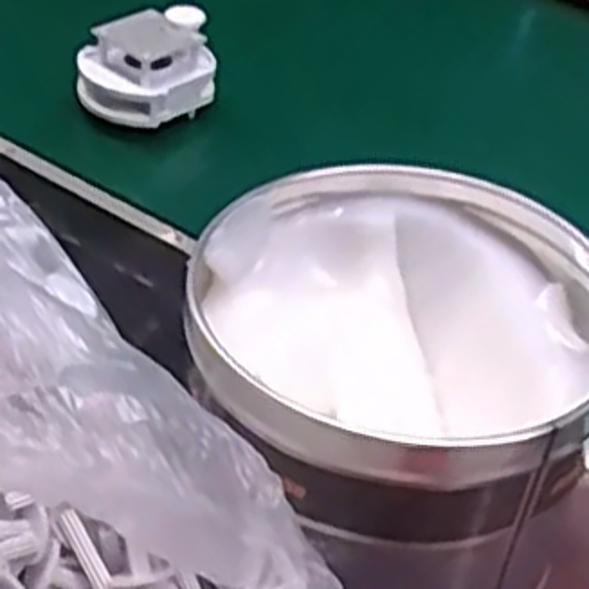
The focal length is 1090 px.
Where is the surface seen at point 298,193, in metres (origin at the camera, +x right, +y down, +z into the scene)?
(0.001, -0.033, 0.364)

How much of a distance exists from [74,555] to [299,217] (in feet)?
0.438

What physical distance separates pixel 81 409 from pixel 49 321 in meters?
0.041

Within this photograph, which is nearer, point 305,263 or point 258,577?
point 258,577

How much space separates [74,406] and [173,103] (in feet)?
1.056

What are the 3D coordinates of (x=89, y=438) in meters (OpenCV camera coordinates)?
(-0.049, 0.034, 0.258)

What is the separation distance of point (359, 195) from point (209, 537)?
143mm

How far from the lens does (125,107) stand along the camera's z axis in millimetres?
553

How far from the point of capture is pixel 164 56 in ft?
1.834

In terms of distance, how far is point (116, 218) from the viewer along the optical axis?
526 millimetres

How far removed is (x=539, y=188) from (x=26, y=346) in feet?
1.837

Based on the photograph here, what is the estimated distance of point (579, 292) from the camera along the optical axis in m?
0.362

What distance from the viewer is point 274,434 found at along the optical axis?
0.977ft

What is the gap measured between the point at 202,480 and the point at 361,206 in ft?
0.454

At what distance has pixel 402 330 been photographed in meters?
0.380

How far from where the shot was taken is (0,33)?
5.223 feet

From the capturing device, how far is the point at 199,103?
0.575 meters

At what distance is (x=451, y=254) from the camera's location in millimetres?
379

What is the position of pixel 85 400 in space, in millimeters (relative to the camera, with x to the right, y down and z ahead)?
(-51, 26, 263)
